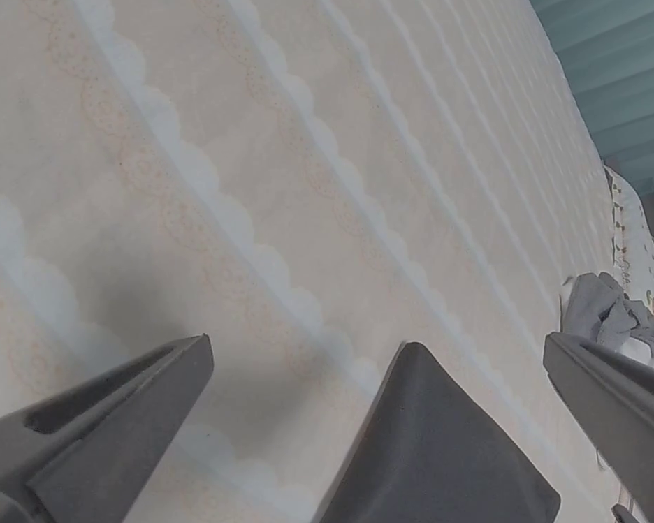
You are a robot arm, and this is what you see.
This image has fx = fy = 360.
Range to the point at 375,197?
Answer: 22.6 centimeters
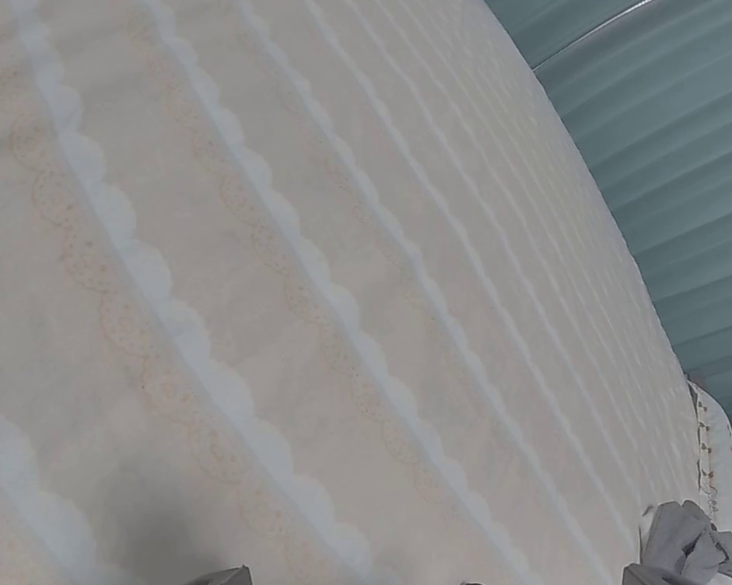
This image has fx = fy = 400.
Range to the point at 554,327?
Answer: 38.9 centimeters
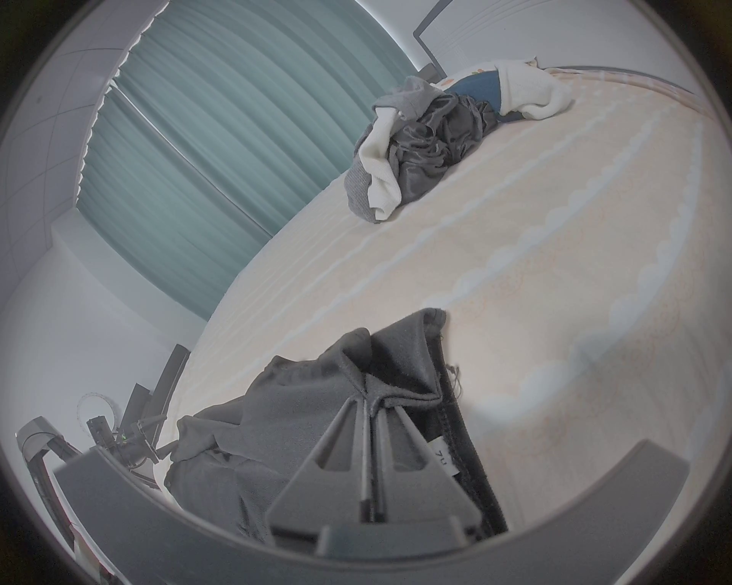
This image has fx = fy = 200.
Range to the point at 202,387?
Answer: 39.1 centimeters
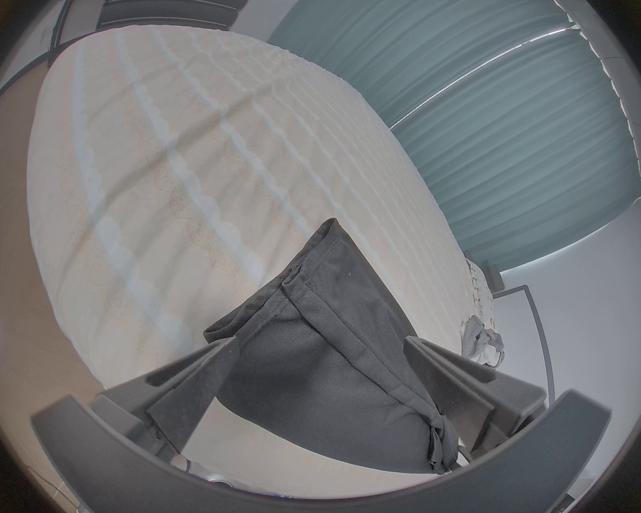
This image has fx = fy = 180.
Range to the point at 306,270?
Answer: 14.9 centimeters
